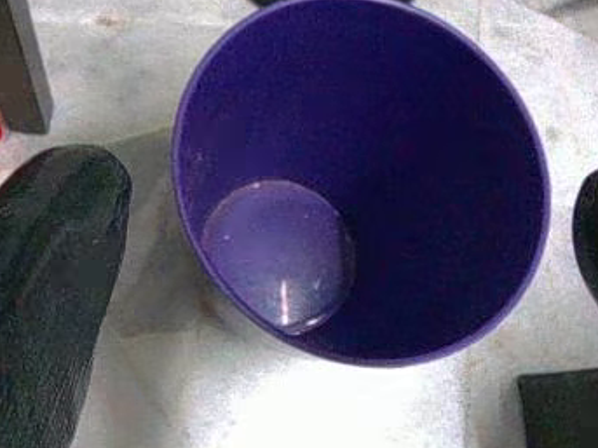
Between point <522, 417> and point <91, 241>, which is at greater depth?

point <522, 417>

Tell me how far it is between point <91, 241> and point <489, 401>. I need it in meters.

~0.762 m

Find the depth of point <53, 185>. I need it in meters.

~0.084 m

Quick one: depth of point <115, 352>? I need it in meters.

~0.708 m

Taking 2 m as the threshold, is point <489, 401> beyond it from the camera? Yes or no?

no

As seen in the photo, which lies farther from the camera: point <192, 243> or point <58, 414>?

point <192, 243>

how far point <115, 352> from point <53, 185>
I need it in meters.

~0.654 m

